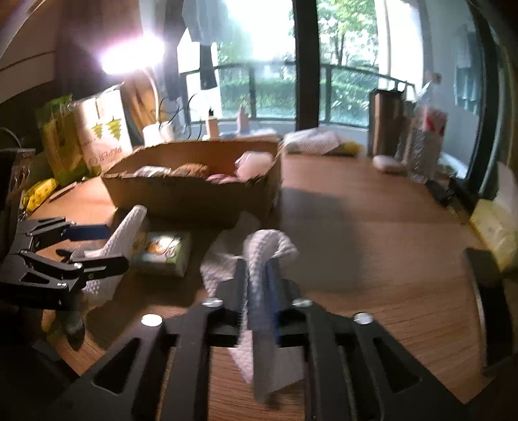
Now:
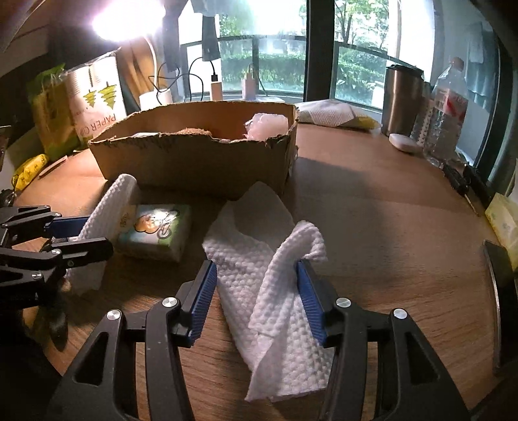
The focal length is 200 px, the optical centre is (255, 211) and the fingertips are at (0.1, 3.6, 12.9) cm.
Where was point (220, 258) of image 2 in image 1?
[212, 275]
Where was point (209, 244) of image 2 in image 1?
[204, 265]
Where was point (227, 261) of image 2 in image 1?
[216, 277]
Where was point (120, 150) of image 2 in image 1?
[130, 185]
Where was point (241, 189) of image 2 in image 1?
[233, 218]
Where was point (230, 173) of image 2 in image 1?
[222, 206]
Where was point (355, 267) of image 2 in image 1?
[331, 279]
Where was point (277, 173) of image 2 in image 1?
[259, 205]
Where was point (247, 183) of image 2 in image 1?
[237, 213]
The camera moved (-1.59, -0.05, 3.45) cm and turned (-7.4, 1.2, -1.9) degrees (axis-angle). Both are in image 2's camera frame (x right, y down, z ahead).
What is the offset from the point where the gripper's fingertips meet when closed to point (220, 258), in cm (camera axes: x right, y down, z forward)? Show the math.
Same point in image 1: (212, 275)
Lens distortion: too large to triangulate
Depth ≈ 13.2 cm
Right of the camera = (x - centre x) × depth / focal length = (220 - 255) × 13.2 / 200 = -2.3 cm
Down from the camera = (y - centre y) × depth / focal length = (258 - 211) × 13.2 / 200 = 3.1 cm
From the fingertips = (right, down, depth) - fingertips = (-2.3, 3.1, 13.2) - (0.1, 3.6, 12.9) = (-2.4, -0.5, 0.3) cm
Between the fingers? maybe
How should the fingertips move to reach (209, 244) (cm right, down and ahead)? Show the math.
Same point in image 1: (204, 265)
Lens distortion: small
Without the rotation = (204, 265) rotated by (7.4, -1.2, 1.9) degrees = (200, 237)
Shift in x = 200 - 209 = -9 px, too small to triangulate
Depth ≈ 14.2 cm
Right of the camera = (x - centre x) × depth / focal length = (209 - 255) × 14.2 / 200 = -3.3 cm
Down from the camera = (y - centre y) × depth / focal length = (244 - 211) × 14.2 / 200 = 2.3 cm
From the fingertips = (right, down, depth) - fingertips = (-3.3, 2.3, 14.2) - (0.1, 3.6, 12.9) = (-3.4, -1.3, 1.3) cm
Between the fingers? no
